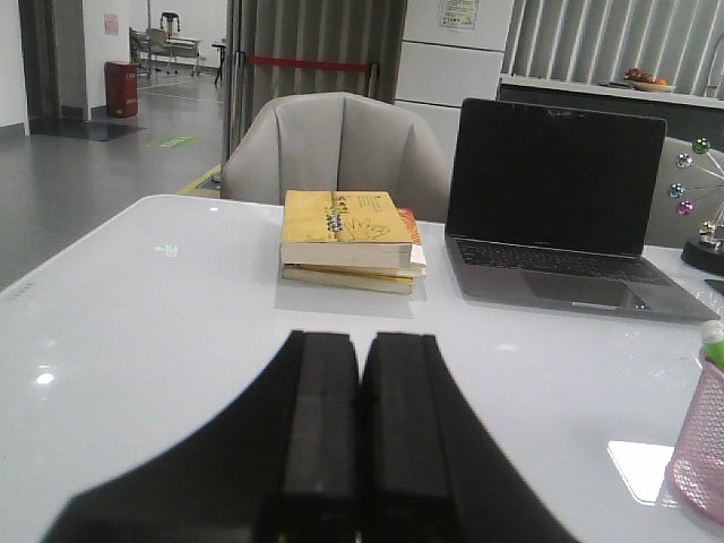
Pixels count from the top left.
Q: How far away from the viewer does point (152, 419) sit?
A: Somewhere near 15.8 inches.
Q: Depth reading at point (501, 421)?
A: About 17.3 inches.
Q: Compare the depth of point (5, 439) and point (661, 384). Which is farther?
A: It's point (661, 384).
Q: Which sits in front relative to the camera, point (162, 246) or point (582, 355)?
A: Point (582, 355) is closer to the camera.
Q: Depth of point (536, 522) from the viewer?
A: Somewhere near 2.6 inches.
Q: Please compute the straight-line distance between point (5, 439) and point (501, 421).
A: Around 13.9 inches, point to point.
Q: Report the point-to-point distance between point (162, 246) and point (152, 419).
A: My estimate is 14.6 inches.
